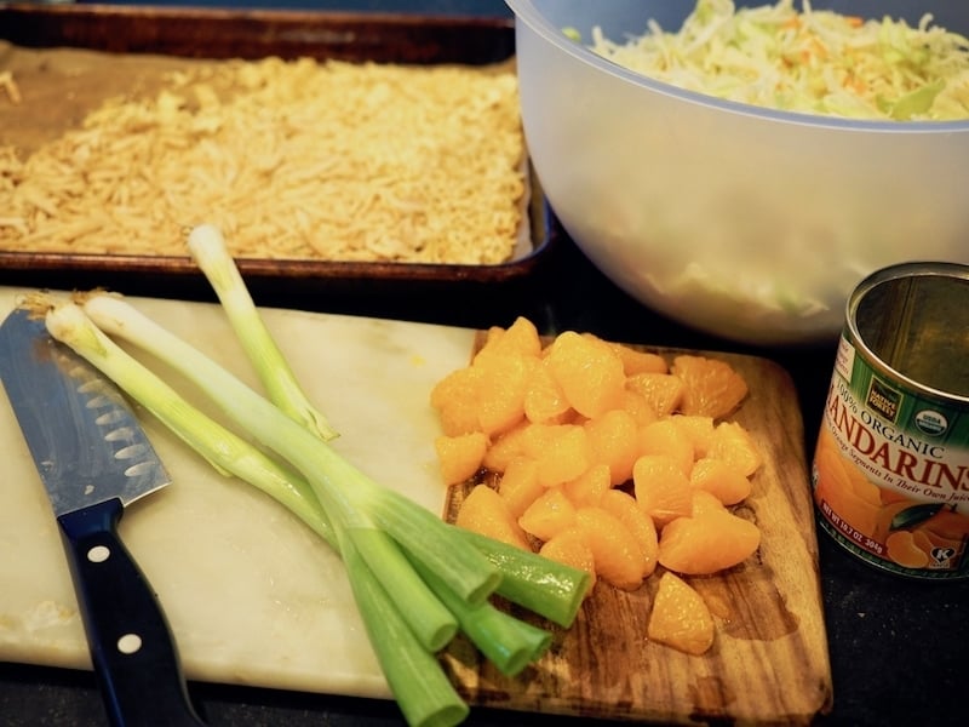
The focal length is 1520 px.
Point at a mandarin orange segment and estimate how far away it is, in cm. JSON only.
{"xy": [707, 543], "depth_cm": 53.5}
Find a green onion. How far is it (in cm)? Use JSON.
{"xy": [309, 456], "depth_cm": 55.5}
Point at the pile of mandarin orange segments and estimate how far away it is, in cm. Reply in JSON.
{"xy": [603, 463], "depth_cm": 55.7}
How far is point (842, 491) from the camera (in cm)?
55.5
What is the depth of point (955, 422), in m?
0.509
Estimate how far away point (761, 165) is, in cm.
54.2
